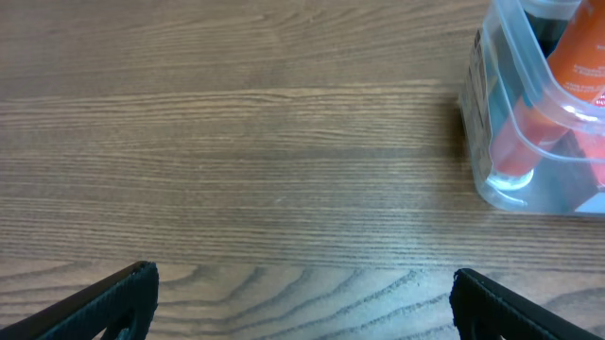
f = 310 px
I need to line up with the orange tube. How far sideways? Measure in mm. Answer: 114 right
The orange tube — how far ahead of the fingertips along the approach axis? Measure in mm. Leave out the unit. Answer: 63
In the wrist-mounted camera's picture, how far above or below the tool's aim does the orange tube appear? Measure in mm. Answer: 58 up
